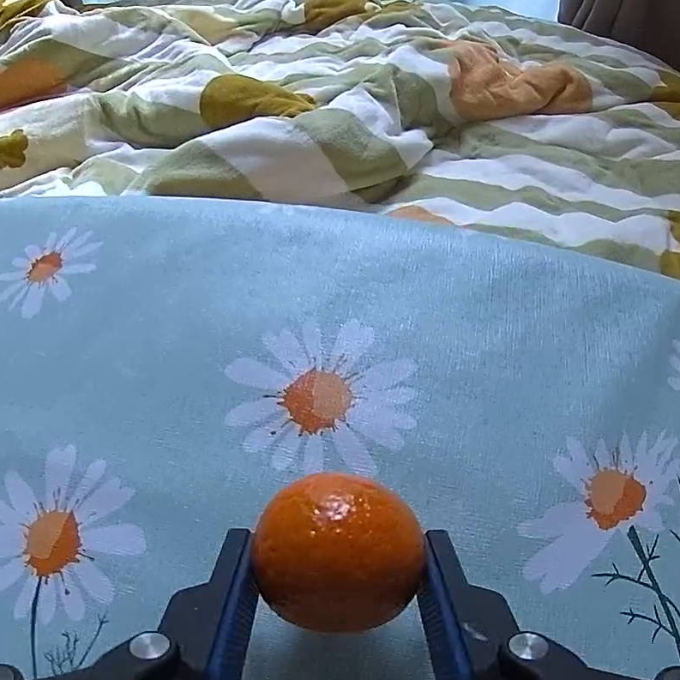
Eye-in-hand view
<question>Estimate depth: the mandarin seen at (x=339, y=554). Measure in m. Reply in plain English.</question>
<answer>From the lens, the mandarin seen at (x=339, y=554) is about 0.103 m away.</answer>
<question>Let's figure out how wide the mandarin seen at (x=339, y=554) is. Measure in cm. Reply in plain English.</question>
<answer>To grasp the mandarin seen at (x=339, y=554), the gripper must open about 3.7 cm.</answer>
